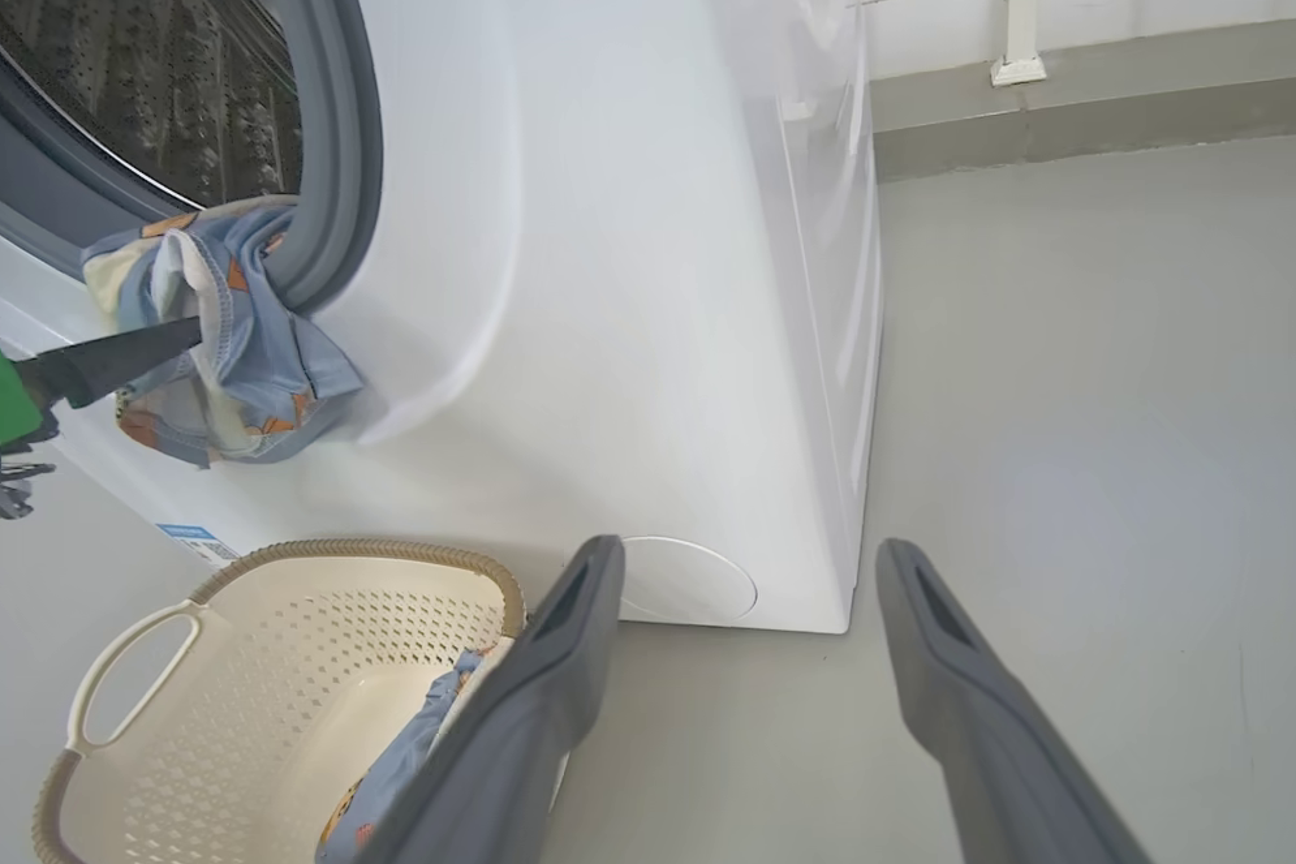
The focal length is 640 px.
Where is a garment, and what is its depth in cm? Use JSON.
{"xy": [250, 348], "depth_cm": 31.1}
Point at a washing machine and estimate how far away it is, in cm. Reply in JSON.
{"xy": [651, 308], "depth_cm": 25.9}
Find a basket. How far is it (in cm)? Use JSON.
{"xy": [352, 551], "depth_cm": 44.3}
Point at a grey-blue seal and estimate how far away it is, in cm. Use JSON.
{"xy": [348, 138], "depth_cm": 25.1}
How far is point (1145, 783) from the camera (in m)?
0.343
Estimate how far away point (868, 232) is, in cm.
52.2
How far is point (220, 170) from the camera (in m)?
0.514
